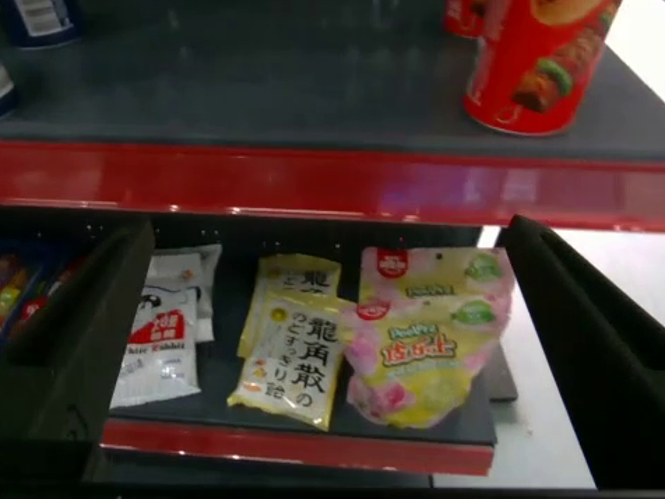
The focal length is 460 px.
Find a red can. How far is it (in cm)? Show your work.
Pixel: (542, 37)
Endpoints: (481, 43), (592, 71)
Apparent size = sqrt((592 - 481)^2 + (71 - 43)^2) = 114 px
Actual size ≈ 5.8 cm
Depth = focal length * actual size / apparent size = 460 * 5.8 / 114 = 23.4 cm
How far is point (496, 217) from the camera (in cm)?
27.0
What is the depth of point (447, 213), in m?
0.27
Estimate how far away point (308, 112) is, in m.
0.29
